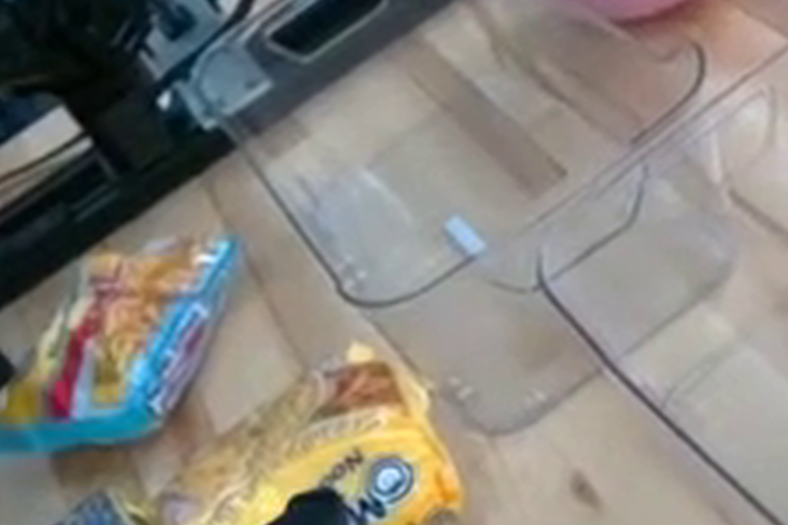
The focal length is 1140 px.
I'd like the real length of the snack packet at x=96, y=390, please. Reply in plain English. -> The length of the snack packet at x=96, y=390 is about 127 mm.
